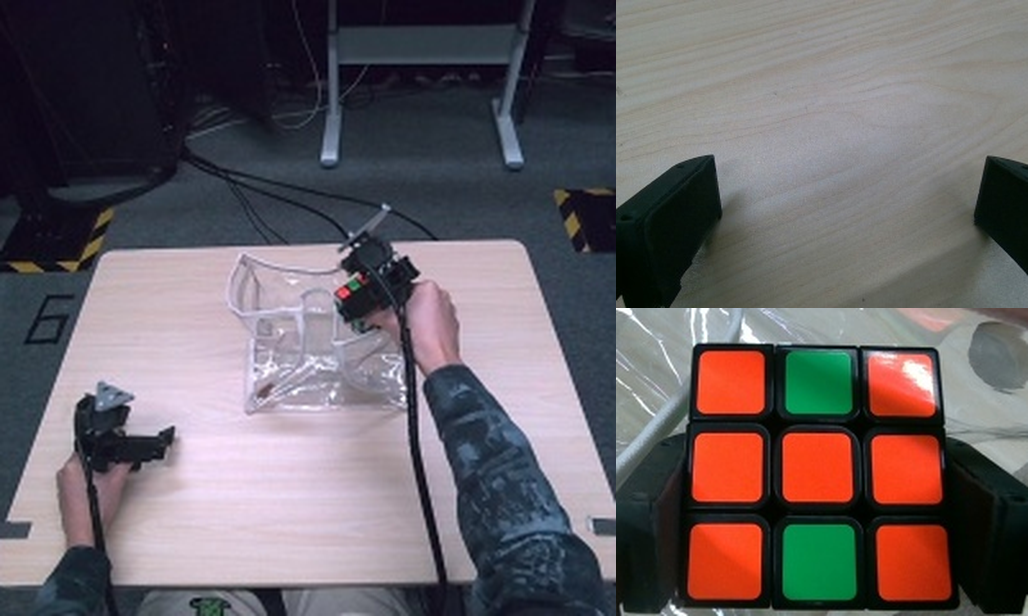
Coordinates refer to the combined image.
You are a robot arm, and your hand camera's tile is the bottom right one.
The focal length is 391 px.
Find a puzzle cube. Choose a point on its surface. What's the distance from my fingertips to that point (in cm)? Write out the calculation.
Where the fingertips would meet: pixel (805, 456), depth: about 11.2 cm
Puzzle cube: pixel (817, 479), depth: about 8.1 cm
Ahead = object depth - fingertip depth = 8.1 - 11.2 = -3.1 cm
Right of the fingertips: about 0.0 cm
Down from the fingertips: about 0.3 cm
Distance = sqrt(ahead^2 + right^2 + down^2) = sqrt((-3.1)^2 + 0.0^2 + 0.3^2) = 3.1 cm
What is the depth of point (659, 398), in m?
0.244
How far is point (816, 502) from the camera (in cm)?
8.0
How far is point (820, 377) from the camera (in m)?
0.085
